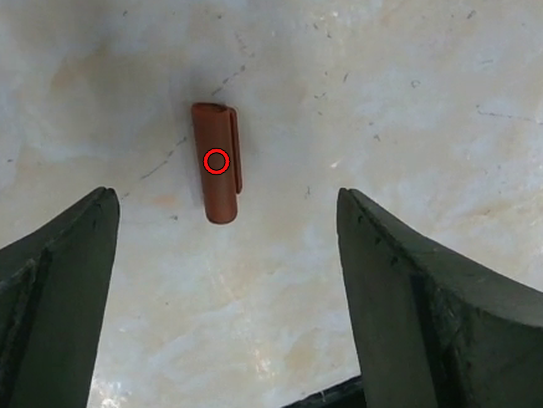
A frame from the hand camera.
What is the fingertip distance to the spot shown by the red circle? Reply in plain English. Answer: The spot shown by the red circle is located 2 cm from the end effector's fingertips.
